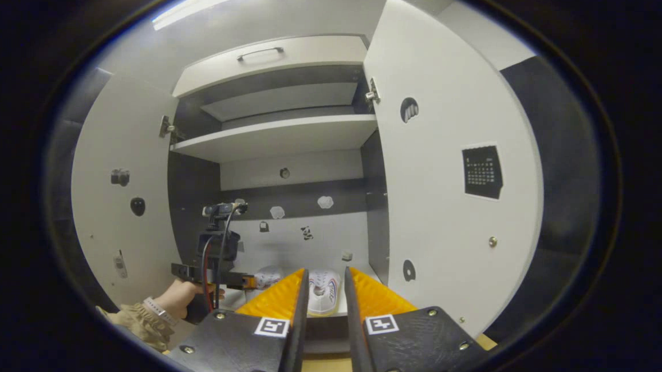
### The shoe cabinet near (277, 138) is how far from the camera?
(a) 16.4 in
(b) 34.5 in
(a) 16.4 in

### How far into the scene is pixel (325, 169), counting from the camera?
(a) 48.1 in
(b) 23.8 in
(b) 23.8 in

### Estimate the distance that separates pixel (373, 299) and the shoe cabinet near (277, 138).
(a) 28.1 in
(b) 16.5 in
(b) 16.5 in

### What distance is pixel (373, 299) from the camera at?
(a) 31.2 in
(b) 7.3 in
(c) 3.5 in
(d) 15.0 in
(c) 3.5 in

### Compute the depth of pixel (223, 121) in camera coordinates.
(a) 15.3 in
(b) 22.8 in
(b) 22.8 in

### What's the z-distance of pixel (380, 174) from the camera?
(a) 16.3 in
(b) 23.8 in
(a) 16.3 in

### which is deeper pixel (335, 215) or pixel (312, 85)
(a) pixel (312, 85)
(b) pixel (335, 215)
(b) pixel (335, 215)

### Tell me how far it is between pixel (325, 169) and pixel (380, 174).
(a) 16.3 in
(b) 5.2 in
(c) 9.2 in
(c) 9.2 in

